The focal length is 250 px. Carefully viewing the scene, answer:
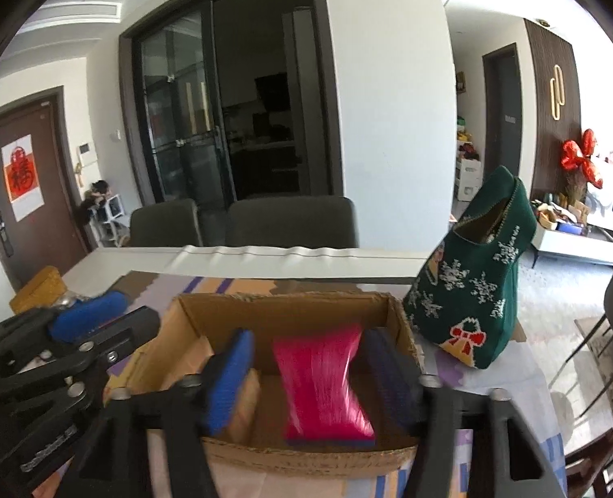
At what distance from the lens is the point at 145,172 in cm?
159.5

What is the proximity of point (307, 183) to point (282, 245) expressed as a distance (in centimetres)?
102.3

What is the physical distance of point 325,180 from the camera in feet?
4.795

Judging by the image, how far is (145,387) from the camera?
0.163m

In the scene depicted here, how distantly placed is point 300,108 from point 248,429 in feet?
5.067

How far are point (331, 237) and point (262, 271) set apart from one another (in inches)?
7.79

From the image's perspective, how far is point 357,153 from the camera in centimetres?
117.5

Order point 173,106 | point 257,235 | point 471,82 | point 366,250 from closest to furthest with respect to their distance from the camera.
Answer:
point 366,250 → point 257,235 → point 173,106 → point 471,82

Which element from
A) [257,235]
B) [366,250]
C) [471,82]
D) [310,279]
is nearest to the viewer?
[310,279]

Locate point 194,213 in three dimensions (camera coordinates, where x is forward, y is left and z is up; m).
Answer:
(0.813, 0.395, 0.130)

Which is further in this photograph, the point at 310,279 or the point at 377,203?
the point at 377,203

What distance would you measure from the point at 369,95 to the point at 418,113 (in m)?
0.254

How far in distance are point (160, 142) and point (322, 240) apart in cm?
162.4

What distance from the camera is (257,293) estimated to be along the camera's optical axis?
0.489m

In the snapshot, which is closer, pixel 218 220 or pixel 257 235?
pixel 257 235

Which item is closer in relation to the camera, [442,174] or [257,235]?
[257,235]

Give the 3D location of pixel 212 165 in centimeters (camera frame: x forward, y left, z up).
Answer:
(152.2, 62.5, 56.4)

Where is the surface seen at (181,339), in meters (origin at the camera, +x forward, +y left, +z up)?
(0.241, 0.139, -0.099)

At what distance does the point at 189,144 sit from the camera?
147.8 cm

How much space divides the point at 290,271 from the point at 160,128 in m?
1.666

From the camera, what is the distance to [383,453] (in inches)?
3.94

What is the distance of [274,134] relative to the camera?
2472mm

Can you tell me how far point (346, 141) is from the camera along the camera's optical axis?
3.799 feet
